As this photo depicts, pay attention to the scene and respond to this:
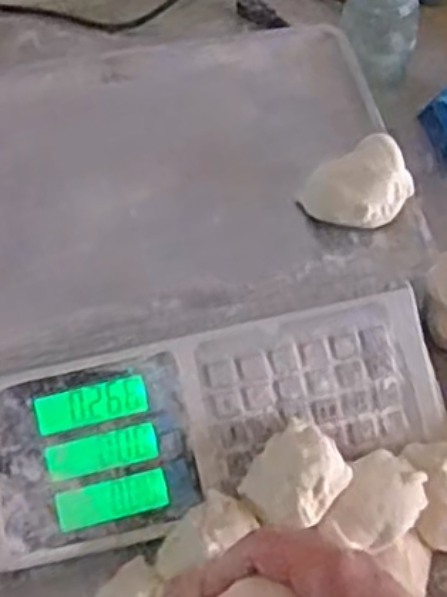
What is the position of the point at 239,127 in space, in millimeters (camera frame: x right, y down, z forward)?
(13, -128, 620)

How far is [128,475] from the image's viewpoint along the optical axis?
0.555 metres

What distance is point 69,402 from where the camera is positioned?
21.95 inches

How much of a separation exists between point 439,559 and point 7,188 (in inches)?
15.24

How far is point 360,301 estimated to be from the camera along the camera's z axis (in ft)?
1.878

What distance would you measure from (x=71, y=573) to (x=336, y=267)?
264mm

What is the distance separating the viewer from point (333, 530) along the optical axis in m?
0.520

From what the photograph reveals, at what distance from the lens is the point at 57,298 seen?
21.89 inches

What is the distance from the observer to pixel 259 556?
1.284 feet

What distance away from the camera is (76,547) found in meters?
0.551

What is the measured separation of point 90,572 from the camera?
0.566m

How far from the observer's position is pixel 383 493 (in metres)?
0.524

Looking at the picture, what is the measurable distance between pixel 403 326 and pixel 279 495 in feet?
0.487

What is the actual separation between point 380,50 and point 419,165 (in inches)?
4.23

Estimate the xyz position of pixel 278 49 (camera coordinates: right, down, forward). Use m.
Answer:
(0.045, -0.201, 0.665)

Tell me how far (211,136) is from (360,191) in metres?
0.129

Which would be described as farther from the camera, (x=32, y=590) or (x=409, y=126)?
(x=409, y=126)

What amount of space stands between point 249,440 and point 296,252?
130 millimetres

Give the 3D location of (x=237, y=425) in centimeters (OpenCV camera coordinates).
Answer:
(1.1, 8.3, 56.2)
